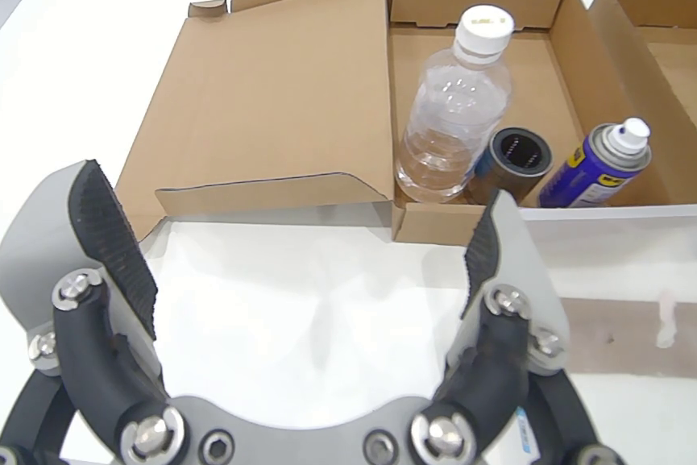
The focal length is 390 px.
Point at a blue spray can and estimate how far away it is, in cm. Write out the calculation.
Pixel: (597, 164)
Endpoints: (577, 149), (619, 191)
Size in the image = sqrt((619 - 577)**2 + (191 - 149)**2) = 59 px
True size ~ 4.5 cm
Depth = focal length * true size / size in the image = 390 * 4.5 / 59 = 29.7 cm
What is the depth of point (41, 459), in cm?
7.3
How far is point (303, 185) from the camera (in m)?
0.28
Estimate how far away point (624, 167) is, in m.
0.27
